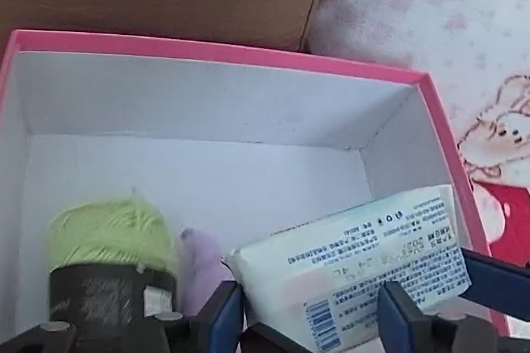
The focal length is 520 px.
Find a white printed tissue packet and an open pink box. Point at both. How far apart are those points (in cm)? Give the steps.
White printed tissue packet: pixel (373, 250), depth ≈ 16.1 cm
Open pink box: pixel (204, 48), depth ≈ 31.3 cm
Difference across the image ≈ 13.1 cm
Depth difference = 31.3 − 16.1 = 15.2 cm
Distance = √(difference across the image² + depth difference²) = √(13.1² + 15.2²) = 20.1 cm
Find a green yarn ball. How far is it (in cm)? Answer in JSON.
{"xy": [112, 229], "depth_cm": 26.7}
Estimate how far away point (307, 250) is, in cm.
15.2
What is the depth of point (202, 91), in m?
0.348
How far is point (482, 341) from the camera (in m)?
0.093
